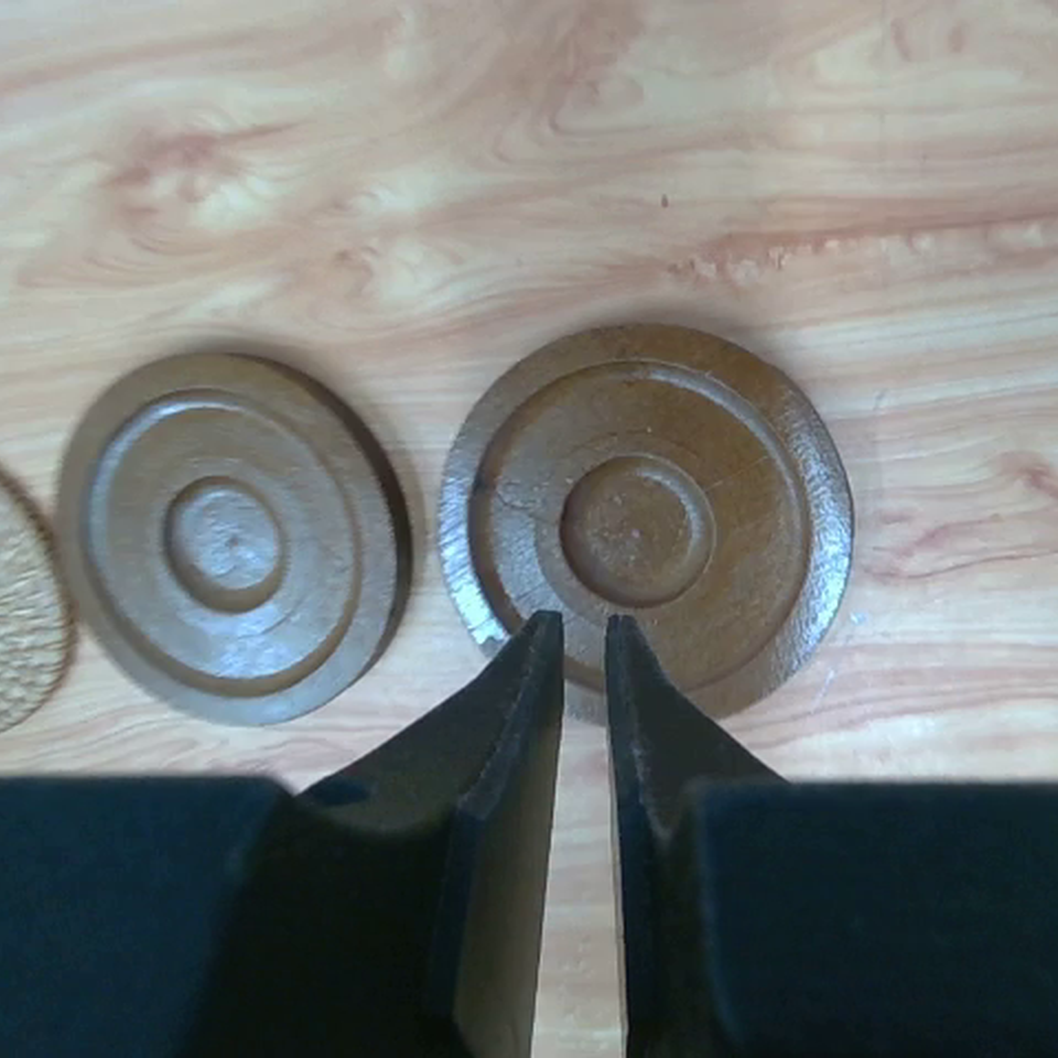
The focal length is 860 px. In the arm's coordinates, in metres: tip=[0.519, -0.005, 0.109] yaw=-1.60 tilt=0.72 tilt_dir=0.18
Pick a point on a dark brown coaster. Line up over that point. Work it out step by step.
Dark brown coaster: pixel (642, 472)
Where the gripper would land: (648, 546)
Offset right in the picture ≈ -0.002 m
Offset up in the picture ≈ 0.020 m
Picture right, in the arm's axes = (cos(yaw), sin(yaw)) = (cos(-1.60), sin(-1.60)) = (-0.029, -1.000)
Picture up, in the arm's axes = (-sin(yaw), cos(yaw)) = (1.000, -0.029)
Move = offset right × picture right + offset up × picture up = -0.002 × (-0.029, -1.000) + 0.020 × (1.000, -0.029) = (0.020, 0.001) m
Goal = tip + move = (0.519, -0.005) + (0.020, 0.001) = (0.539, -0.004) m
Distance to move = √(0.020² + 0.001²) = 0.02002 m
Lined up already (within 0.02 m)? 0.02002 ≥ 0.02, so no
